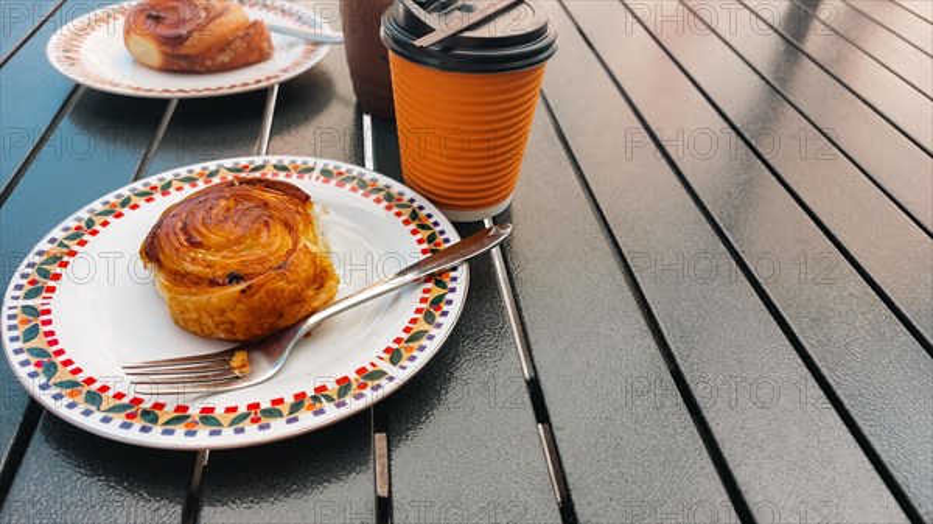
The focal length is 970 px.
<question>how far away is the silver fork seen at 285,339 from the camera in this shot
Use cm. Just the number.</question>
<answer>41.5</answer>
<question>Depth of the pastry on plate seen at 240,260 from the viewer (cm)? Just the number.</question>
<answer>42.2</answer>
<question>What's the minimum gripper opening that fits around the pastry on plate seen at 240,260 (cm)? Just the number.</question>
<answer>8.2</answer>
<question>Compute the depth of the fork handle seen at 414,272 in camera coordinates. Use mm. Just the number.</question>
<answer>445</answer>
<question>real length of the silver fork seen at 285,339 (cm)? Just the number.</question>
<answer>16.8</answer>
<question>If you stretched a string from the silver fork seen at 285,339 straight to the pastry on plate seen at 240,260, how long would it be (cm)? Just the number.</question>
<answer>4.1</answer>
